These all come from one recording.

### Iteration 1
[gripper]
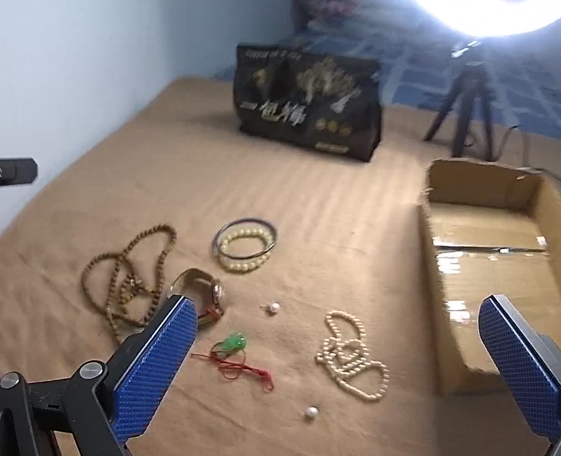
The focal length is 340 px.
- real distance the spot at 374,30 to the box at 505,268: 99 centimeters.
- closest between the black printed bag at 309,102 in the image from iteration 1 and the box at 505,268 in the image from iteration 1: The box.

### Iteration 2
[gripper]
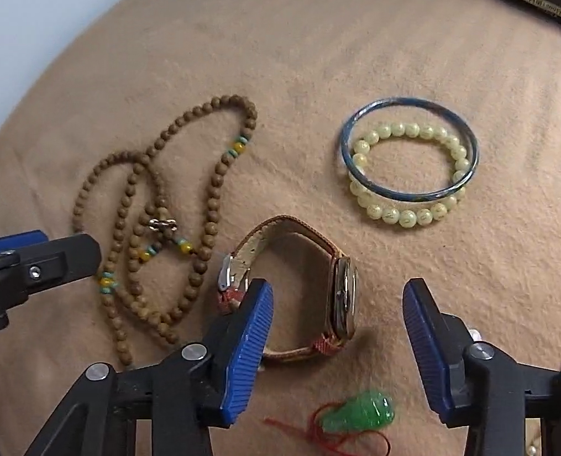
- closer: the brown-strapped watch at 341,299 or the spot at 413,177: The brown-strapped watch at 341,299.
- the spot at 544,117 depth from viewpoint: 14 centimeters.

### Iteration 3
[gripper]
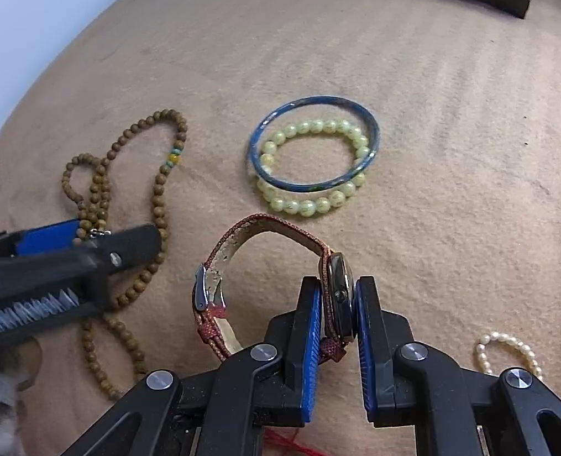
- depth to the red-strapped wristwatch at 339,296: 10 centimeters.
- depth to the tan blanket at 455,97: 17 centimeters.
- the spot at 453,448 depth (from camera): 4 centimeters.
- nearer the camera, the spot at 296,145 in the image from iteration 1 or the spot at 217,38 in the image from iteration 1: The spot at 296,145 in the image from iteration 1.

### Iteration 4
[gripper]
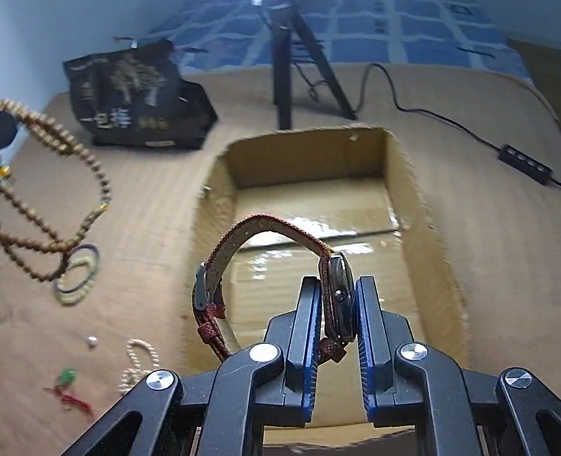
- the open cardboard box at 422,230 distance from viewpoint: 24 centimeters.
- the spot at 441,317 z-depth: 21 centimeters.
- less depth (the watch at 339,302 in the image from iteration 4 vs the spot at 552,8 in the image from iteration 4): The watch at 339,302 in the image from iteration 4.
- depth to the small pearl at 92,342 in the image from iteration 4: 28 centimeters.
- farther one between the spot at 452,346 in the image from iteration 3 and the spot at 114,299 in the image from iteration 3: The spot at 114,299 in the image from iteration 3.
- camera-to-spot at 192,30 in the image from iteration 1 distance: 68 centimeters.
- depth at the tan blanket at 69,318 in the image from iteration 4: 30 centimeters.
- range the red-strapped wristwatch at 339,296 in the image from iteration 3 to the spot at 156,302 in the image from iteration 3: 10 centimeters.
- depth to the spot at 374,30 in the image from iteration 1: 98 centimeters.
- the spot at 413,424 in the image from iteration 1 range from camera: 22 centimeters.
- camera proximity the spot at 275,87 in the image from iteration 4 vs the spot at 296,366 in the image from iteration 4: The spot at 296,366 in the image from iteration 4.
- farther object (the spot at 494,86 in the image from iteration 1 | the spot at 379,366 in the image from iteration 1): The spot at 494,86 in the image from iteration 1.
